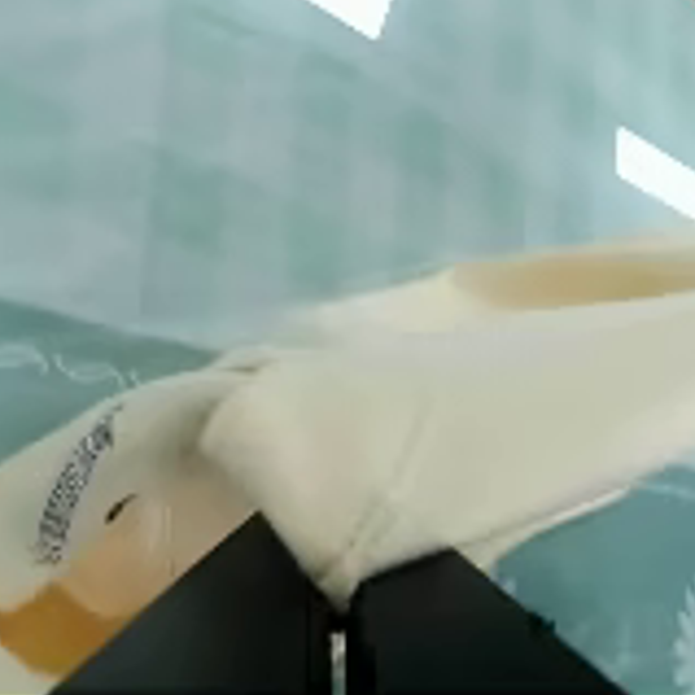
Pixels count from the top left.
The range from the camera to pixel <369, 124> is 54.8 cm.
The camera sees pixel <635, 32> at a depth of 78.1 cm.
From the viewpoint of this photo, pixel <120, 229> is 42.8 cm away.
